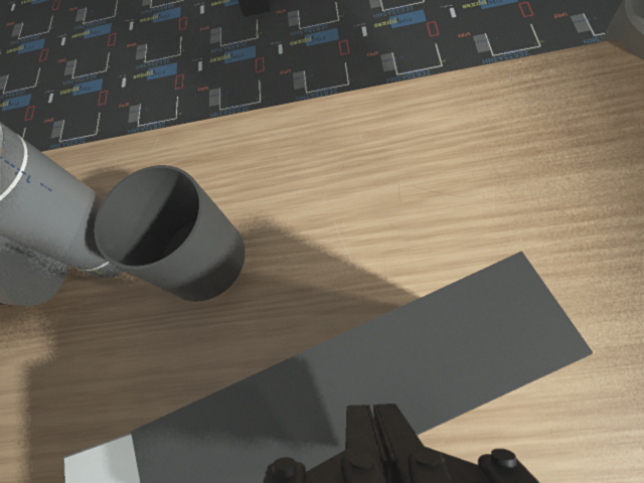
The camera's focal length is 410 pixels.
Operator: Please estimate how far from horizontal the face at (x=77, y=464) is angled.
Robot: 0°.
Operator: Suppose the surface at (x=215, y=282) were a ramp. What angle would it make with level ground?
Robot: 89°.
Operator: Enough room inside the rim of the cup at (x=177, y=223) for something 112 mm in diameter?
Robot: No.
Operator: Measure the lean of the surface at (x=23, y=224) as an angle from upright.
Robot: 0°.
